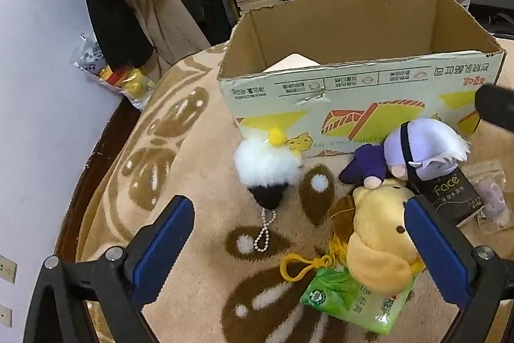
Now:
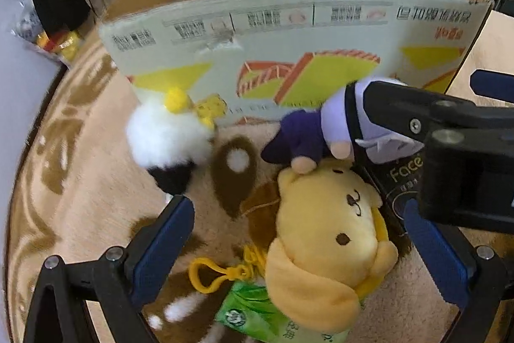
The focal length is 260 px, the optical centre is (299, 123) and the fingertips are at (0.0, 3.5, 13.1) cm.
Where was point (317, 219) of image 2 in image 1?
[384, 216]
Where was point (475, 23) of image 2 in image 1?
[493, 70]
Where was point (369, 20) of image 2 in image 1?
[415, 78]
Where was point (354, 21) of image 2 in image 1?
[405, 80]
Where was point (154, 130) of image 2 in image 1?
[260, 158]
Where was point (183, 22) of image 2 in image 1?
[290, 82]
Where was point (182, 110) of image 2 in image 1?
[280, 144]
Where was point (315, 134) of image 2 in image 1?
[380, 160]
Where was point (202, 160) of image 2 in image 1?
[293, 181]
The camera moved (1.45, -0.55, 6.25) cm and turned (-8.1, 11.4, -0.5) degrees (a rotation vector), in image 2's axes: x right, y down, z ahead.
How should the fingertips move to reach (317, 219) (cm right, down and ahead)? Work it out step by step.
Match in image 1: (384, 216)
Lens distortion: too large to triangulate
Depth ≈ 11.7 cm
Right of the camera ≈ 0.8 cm
Down from the camera ≈ 4.5 cm
From the fingertips = (right, down, depth) − fingertips = (0.8, 4.5, 11.7) − (0.0, 3.5, 13.1) = (0.8, 1.0, -1.4) cm
Between the fingers? yes
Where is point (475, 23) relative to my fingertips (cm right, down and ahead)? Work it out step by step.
Match in image 1: (493, 70)
Lens distortion: too large to triangulate
Depth ≈ 13.3 cm
Right of the camera ≈ 11.6 cm
Down from the camera ≈ -6.6 cm
From the fingertips = (right, down, depth) − fingertips = (11.6, -6.6, 13.3) − (0.0, 3.5, 13.1) = (11.6, -10.1, 0.2) cm
Between the fingers? no
